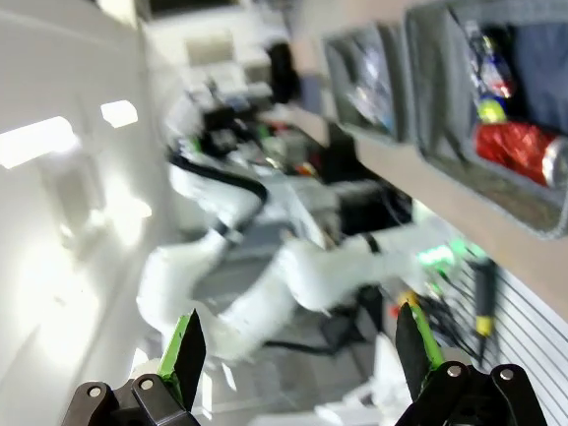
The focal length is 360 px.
- Which one is closer to the lens, the surface at (88, 145) or the surface at (31, 52), in this image? Tell me briefly.
- The surface at (31, 52), it seems.
- Depth reading at the surface at (471, 408)? Answer in a sentence.
- That's 0.3 ft.
- i need the depth for the surface at (31, 267)
Tell me briefly.
- Roughly 6.2 ft.
- Can you tell me whether the surface at (8, 202) or the surface at (94, 229) is closer to the camera? Tell me briefly.
- Looks like the surface at (8, 202).
- Now find how far the surface at (31, 52) is from the surface at (471, 408). Answer in a sentence.
- That's roughly 10.3 ft.
